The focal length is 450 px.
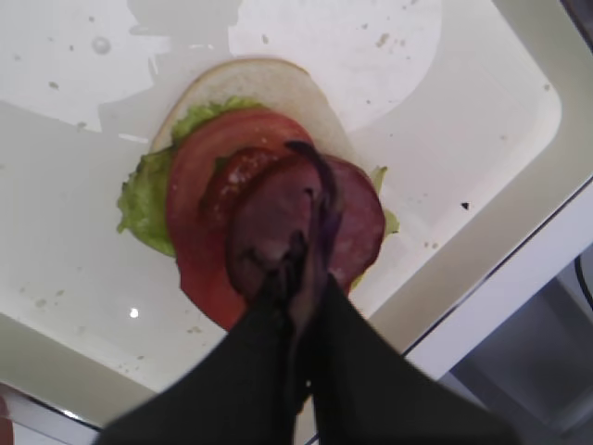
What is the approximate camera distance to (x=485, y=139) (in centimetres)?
20.8

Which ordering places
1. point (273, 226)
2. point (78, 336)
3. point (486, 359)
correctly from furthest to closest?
1. point (486, 359)
2. point (78, 336)
3. point (273, 226)

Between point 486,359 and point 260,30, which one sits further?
point 486,359

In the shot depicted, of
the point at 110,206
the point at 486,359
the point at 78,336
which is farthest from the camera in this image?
the point at 486,359

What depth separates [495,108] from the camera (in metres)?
0.203

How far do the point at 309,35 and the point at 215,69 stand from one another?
0.040 meters

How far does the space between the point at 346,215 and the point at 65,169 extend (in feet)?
0.360

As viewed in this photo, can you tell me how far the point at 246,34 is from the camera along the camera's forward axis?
6.72 inches

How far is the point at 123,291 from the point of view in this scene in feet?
0.660

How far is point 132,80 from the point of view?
0.169m

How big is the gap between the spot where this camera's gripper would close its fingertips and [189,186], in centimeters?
6.5

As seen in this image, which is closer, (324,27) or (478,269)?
(324,27)

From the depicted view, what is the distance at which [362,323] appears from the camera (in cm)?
8.9

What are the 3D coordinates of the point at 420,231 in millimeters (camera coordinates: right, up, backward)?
(59, -15, -220)

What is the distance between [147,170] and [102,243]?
0.048 metres

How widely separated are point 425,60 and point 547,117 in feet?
0.225

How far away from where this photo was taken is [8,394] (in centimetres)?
18.1

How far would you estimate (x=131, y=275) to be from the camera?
19.9 cm

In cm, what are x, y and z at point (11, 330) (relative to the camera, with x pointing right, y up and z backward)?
(-12.1, -5.5, -19.4)

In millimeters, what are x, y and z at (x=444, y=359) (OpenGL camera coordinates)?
(84, -90, -261)

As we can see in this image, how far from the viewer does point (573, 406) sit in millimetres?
396

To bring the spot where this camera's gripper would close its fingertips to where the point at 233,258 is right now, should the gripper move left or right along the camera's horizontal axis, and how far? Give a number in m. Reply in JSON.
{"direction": "left", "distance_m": 0.023}

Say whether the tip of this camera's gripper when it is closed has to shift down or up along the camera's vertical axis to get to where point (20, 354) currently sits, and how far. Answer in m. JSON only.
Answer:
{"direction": "down", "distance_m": 0.036}

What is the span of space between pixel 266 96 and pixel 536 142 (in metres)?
0.132

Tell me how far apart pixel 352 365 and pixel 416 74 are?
14.6 centimetres

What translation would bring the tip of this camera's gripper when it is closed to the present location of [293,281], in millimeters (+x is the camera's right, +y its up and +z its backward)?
(-2, 8, 9)
